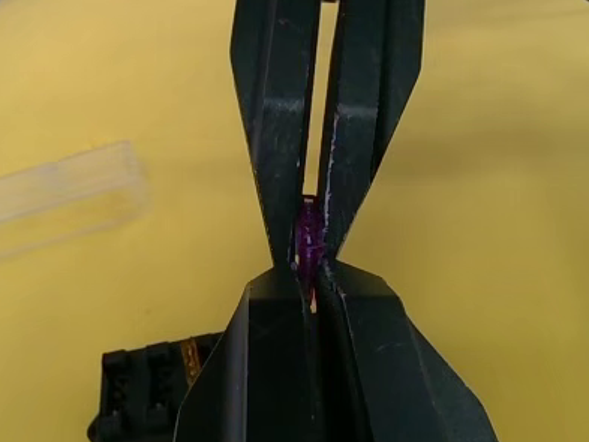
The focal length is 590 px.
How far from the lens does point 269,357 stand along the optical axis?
68 millimetres

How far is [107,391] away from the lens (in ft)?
0.627

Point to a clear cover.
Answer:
(54, 197)

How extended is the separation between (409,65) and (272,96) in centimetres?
2.6

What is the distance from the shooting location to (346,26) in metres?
0.110

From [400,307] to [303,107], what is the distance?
4.2cm

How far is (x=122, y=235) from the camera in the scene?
0.911ft

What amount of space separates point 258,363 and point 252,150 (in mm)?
49

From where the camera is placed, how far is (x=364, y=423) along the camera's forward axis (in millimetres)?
63

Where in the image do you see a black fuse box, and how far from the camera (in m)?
[143, 414], 0.184 m

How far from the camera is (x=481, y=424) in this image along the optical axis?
6.6 centimetres

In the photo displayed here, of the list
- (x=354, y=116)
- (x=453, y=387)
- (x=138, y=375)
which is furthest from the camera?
(x=138, y=375)

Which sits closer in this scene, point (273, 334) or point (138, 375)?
point (273, 334)

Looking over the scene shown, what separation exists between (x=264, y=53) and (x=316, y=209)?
0.097ft

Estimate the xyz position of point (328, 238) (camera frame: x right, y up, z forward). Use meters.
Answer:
(0.006, -0.003, 0.104)

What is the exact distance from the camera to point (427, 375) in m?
0.068

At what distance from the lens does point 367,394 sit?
2.55 inches

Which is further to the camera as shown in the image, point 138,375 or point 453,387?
point 138,375

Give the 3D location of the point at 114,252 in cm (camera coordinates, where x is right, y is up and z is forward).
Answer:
(-8.4, -1.5, 27.2)
